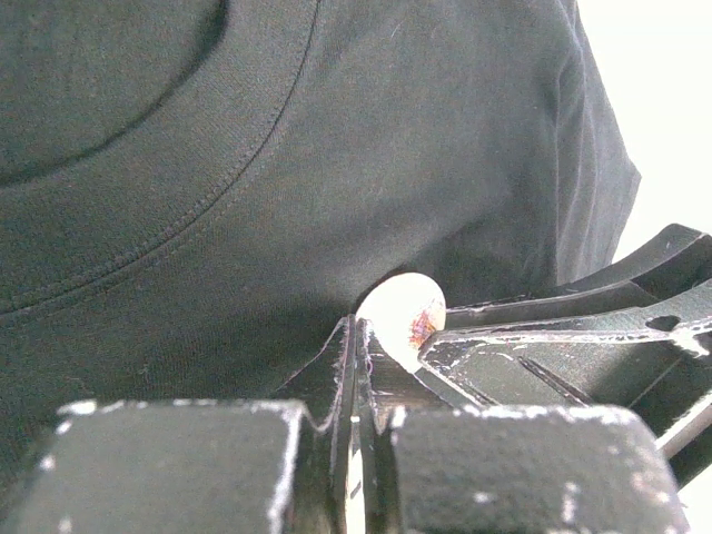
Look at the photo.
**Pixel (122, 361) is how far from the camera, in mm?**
95 millimeters

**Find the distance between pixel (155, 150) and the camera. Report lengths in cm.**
9.2 centimeters

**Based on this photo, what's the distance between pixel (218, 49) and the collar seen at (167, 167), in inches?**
1.1 inches

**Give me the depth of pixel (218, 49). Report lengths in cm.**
9.6 centimeters

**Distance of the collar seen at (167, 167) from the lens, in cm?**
9.5 centimeters

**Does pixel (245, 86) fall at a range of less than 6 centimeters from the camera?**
no

